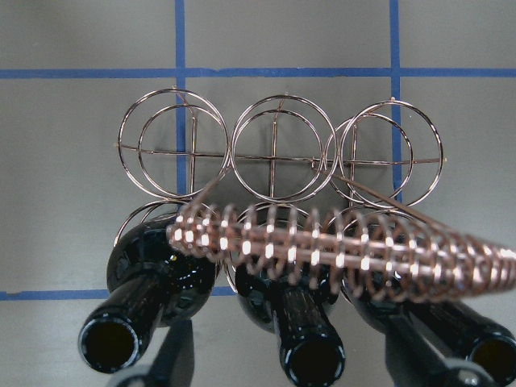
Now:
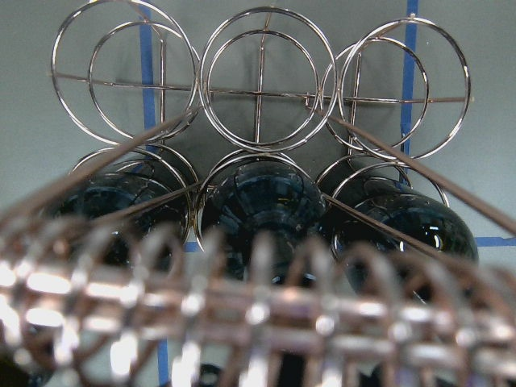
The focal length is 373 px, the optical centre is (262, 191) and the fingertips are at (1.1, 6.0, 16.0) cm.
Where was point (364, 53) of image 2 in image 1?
[359, 126]
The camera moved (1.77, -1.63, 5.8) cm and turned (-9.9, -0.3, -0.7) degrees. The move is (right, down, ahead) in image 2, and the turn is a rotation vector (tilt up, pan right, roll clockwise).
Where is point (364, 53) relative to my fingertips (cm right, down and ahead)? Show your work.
Match in image 1: (359, 126)
Lens distortion: small
Without the rotation = (359, 126) rotated by (9.9, 0.3, 0.7) degrees = (367, 58)
Shift in y = 58 − 53 = 5 px, too small to triangulate
Estimated depth ≈ 33.7 cm
Right of the camera = (x − centre x) × depth / focal length = (364 − 262) × 33.7 / 373 = 9.2 cm
Down from the camera = (y − centre y) × depth / focal length = (53 − 191) × 33.7 / 373 = -12.5 cm
From the fingertips = (right, down, depth) − fingertips = (9.2, -12.5, 33.7) − (1.1, 6.0, 16.0) = (8.1, -18.5, 17.7) cm
Would closing now pinch that exact spot? no
